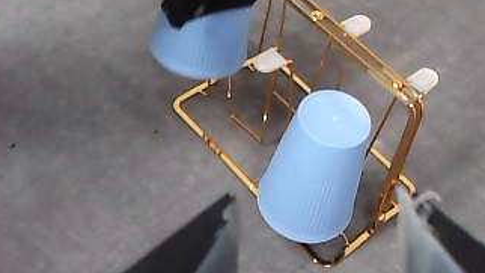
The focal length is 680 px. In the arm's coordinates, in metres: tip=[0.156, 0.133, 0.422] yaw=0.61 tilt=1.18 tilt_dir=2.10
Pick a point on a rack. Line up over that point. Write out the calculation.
Rack: at (344, 42)
Where the gripper would land: below the image
Gap right in the image ≈ 0.057 m
Gap up in the image ≈ 0.330 m
Image right, in the arm's axes = (cos(yaw), sin(yaw)) = (cos(0.61), sin(0.61)) = (0.820, 0.573)
Image up, in the arm's axes = (-sin(yaw), cos(yaw)) = (-0.573, 0.820)
Move = gap right · image right + gap up · image up = 0.057 · (0.820, 0.573) + 0.330 · (-0.573, 0.820) = (-0.142, 0.303) m
New position = tip + move = (0.156, 0.133) + (-0.142, 0.303) = (0.014, 0.436) m
Distance to move = √((-0.142)² + 0.303²) = 0.335 m
Lined up already (within 0.02 m)? 0.335 ≥ 0.02, so no
